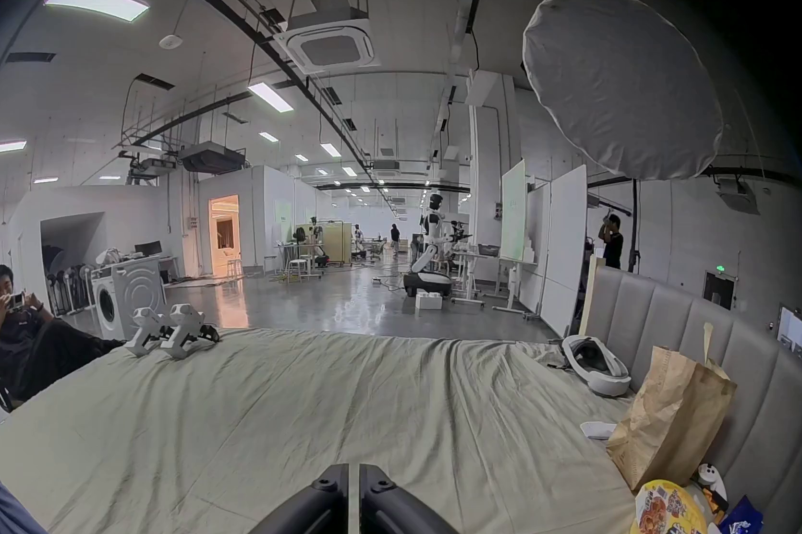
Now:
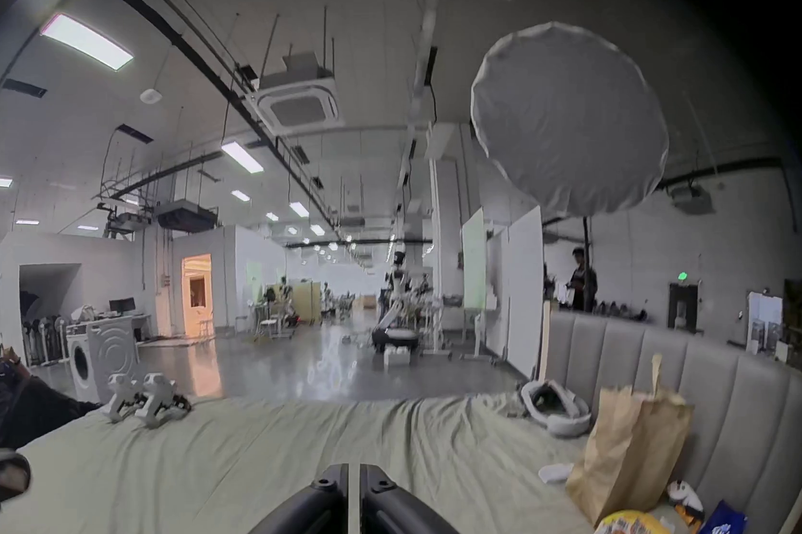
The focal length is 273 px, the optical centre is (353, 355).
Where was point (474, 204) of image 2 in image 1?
[515, 156]
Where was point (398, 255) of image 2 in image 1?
[435, 198]
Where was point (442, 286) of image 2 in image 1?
[477, 235]
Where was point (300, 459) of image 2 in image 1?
[335, 390]
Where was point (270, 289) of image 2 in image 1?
[300, 229]
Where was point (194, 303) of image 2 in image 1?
[221, 245]
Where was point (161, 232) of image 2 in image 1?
[186, 176]
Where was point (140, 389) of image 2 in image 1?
[166, 322]
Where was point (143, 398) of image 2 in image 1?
[169, 331]
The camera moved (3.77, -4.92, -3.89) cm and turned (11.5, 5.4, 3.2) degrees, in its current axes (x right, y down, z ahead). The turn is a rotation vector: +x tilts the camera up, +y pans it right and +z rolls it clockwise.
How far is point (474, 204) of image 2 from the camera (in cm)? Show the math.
Same point in image 1: (515, 156)
Lens distortion: too large to triangulate
Depth by eye ≈ 515.6 cm
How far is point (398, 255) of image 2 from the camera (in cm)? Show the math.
Same point in image 1: (435, 198)
Lens distortion: too large to triangulate
Depth by eye ≈ 394.5 cm
